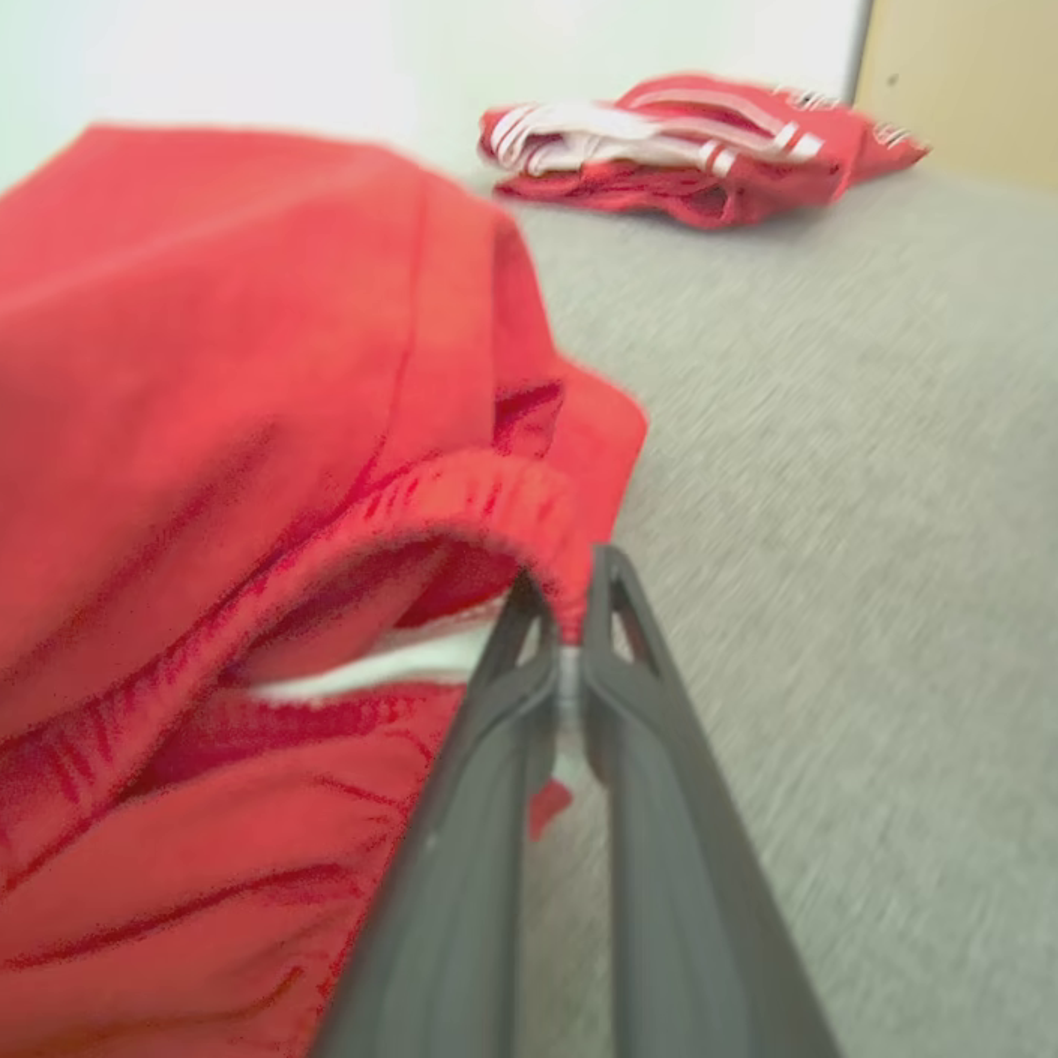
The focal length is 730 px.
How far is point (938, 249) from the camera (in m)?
0.321
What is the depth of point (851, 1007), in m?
0.108
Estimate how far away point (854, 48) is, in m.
1.064
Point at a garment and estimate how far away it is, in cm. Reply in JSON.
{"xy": [719, 152], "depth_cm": 30.2}
